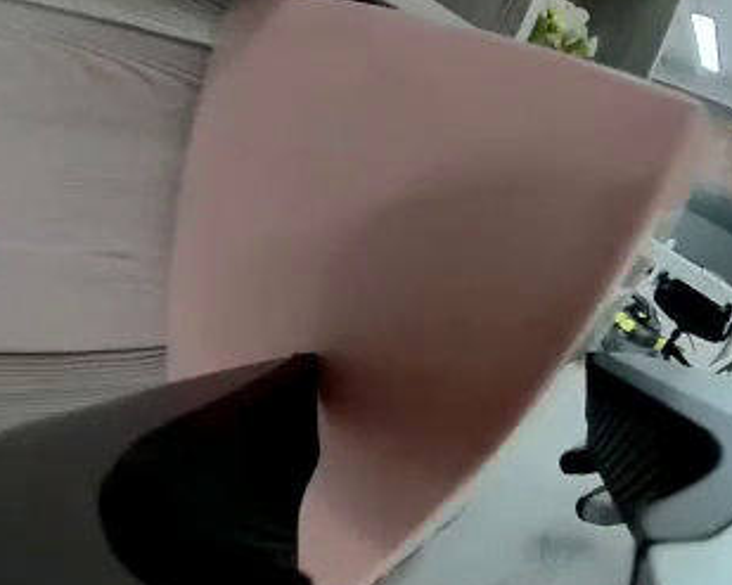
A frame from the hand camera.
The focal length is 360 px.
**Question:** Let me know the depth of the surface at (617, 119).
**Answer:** 5.3 cm

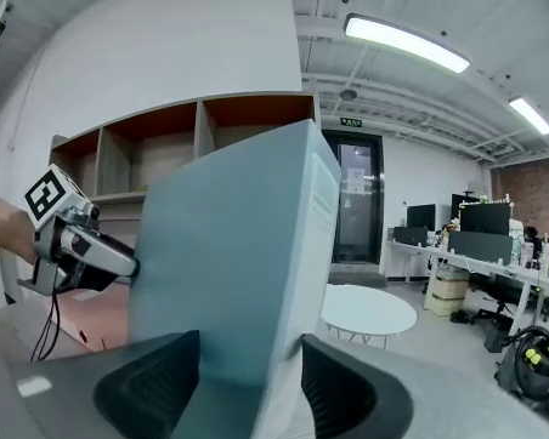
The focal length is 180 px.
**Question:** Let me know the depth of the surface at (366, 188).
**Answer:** 319.2 cm

